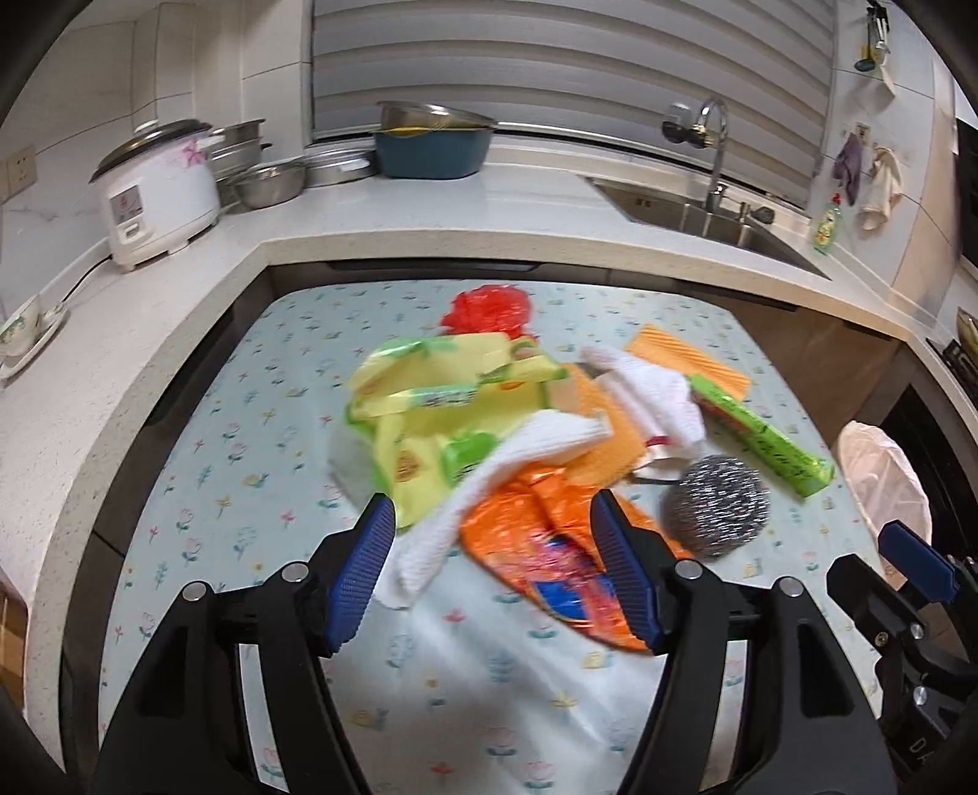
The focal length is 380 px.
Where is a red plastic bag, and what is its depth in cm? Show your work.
Location: (490, 307)
Edge pixels: (451, 307), (530, 313)
Size in the image = √((530 − 451)² + (313 − 307)²) = 79 px
Actual size ≈ 7.6 cm
Depth = focal length × actual size / size in the image = 380 × 7.6 / 79 = 36.6 cm
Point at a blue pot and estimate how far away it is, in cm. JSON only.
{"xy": [433, 153], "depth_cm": 62.2}
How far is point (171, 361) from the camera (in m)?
0.27
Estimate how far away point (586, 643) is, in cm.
18.0
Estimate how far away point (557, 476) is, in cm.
23.0
